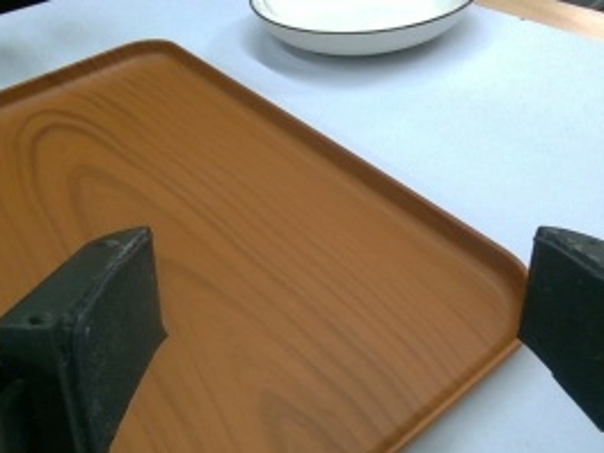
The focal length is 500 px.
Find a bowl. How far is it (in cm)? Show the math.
Pixel: (337, 35)
Edge pixels: (268, 27), (449, 27)
Apparent span = 449 - 268 = 181 px
Actual span ≈ 13.6 cm
Distance from the camera = focal length × actual span / apparent span = 500 × 13.6 / 181 = 37.6 cm
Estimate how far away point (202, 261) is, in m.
0.243
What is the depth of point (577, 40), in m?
0.371
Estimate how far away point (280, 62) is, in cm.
38.7
